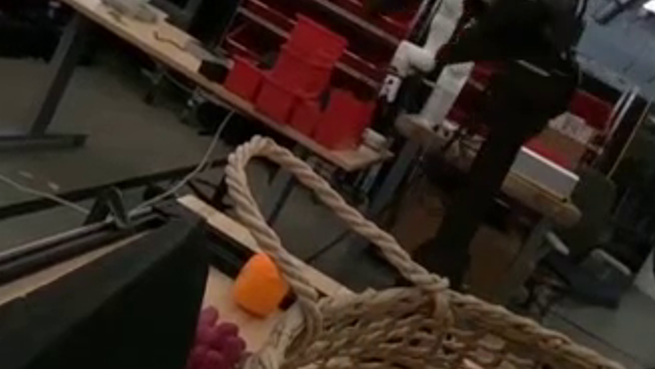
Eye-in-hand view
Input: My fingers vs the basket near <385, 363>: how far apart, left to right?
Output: 10 mm left
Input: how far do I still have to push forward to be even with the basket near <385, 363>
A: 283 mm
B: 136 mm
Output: A
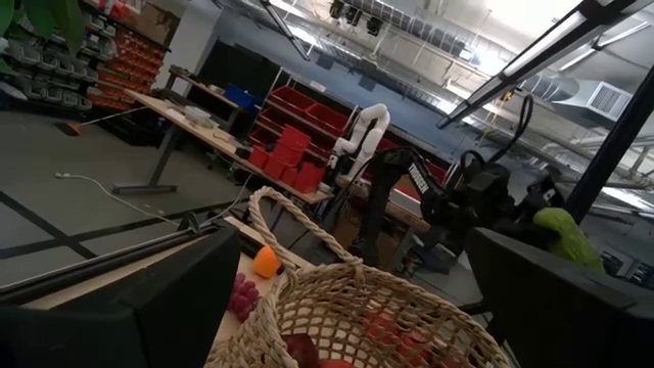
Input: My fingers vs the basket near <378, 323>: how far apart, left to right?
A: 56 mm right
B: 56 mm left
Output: A
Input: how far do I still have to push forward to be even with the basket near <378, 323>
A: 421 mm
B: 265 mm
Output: B
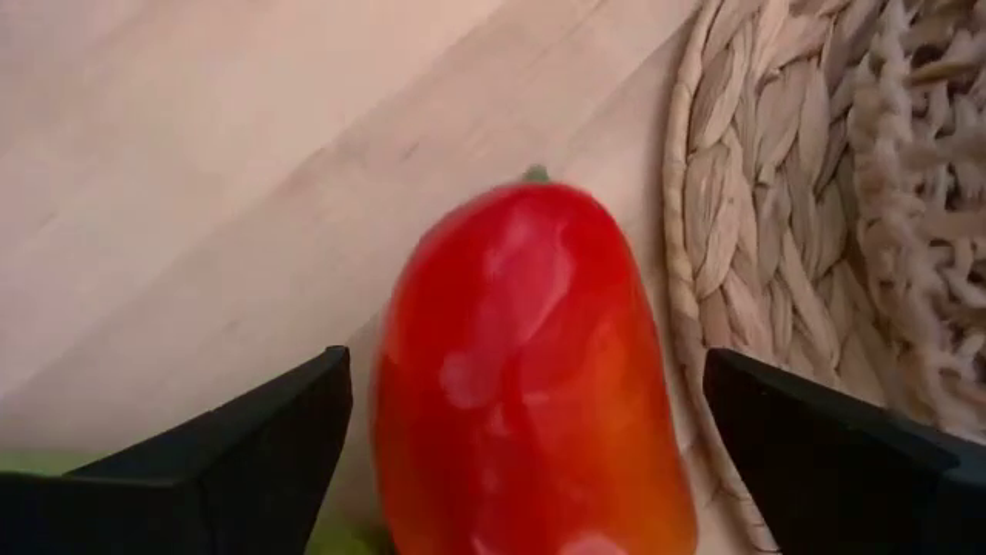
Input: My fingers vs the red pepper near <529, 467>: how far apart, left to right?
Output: 4 mm left
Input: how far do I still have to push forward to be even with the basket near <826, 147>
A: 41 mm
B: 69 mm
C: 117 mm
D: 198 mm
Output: B
